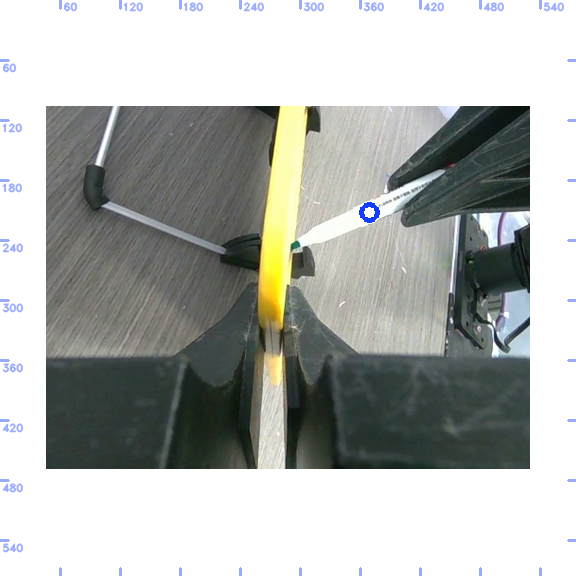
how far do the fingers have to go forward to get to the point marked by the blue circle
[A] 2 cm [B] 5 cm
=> [B]
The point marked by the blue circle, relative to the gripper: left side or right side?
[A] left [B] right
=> [B]
